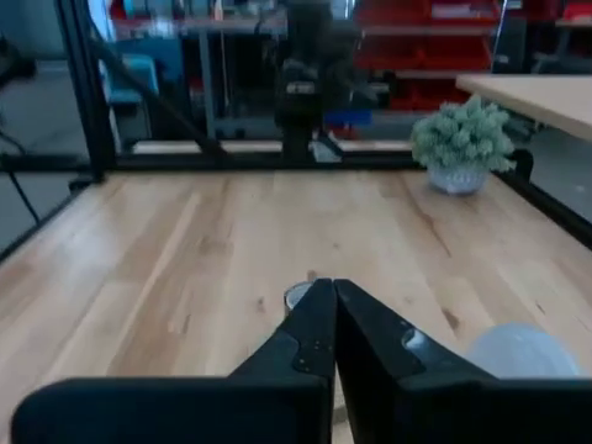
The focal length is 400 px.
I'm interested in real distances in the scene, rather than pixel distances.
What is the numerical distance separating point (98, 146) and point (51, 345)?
1.358 feet

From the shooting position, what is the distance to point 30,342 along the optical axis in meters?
0.322

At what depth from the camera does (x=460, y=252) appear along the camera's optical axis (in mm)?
421

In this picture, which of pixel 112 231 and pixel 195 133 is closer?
pixel 112 231

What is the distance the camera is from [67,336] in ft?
1.071

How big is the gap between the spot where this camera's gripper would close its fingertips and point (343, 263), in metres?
0.303

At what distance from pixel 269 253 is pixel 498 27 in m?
2.641

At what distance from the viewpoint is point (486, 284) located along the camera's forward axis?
372 mm

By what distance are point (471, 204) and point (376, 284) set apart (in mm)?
227

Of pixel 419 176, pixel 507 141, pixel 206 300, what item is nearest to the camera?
pixel 206 300

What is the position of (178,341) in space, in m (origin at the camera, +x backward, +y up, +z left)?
(-0.319, -0.096, 0.095)

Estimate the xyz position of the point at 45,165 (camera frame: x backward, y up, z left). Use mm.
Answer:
(-665, 95, 426)

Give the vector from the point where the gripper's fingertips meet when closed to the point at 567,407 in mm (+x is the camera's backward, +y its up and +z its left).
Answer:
(75, 2, -14)

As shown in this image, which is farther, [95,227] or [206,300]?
[95,227]

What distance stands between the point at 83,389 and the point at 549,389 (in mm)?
40

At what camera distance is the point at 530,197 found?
0.540 meters

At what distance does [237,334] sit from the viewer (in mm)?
321

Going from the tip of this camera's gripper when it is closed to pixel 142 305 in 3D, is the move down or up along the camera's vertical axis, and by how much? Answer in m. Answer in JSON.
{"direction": "down", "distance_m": 0.057}

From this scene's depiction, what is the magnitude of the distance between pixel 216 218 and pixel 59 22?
38.8 cm

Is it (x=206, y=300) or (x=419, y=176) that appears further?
(x=419, y=176)

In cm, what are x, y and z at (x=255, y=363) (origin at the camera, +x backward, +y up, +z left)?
(-6.1, -2.2, 0.6)

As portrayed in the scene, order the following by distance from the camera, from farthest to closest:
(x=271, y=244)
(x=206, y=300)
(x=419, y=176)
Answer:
(x=419, y=176), (x=271, y=244), (x=206, y=300)

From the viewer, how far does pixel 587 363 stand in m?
0.289

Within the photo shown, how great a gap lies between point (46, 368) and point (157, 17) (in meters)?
2.206

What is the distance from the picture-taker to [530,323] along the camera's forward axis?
326 mm

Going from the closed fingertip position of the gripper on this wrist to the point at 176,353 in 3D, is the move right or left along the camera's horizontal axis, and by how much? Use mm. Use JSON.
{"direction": "left", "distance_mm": 103}

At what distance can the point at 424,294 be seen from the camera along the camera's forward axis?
364 millimetres
